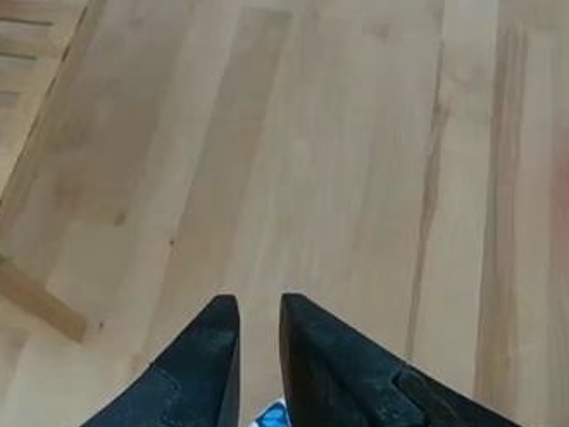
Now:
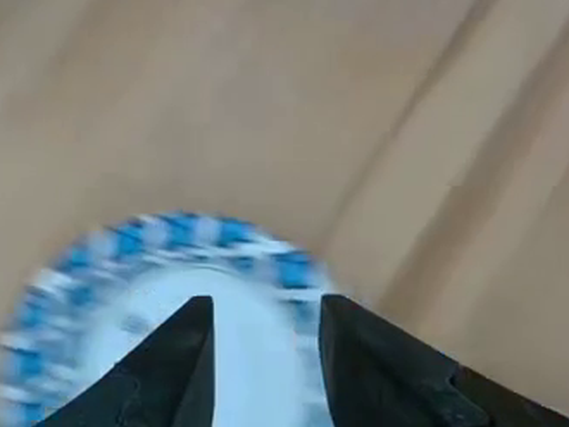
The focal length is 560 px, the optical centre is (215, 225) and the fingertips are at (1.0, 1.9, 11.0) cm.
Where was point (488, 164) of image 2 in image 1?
[495, 270]
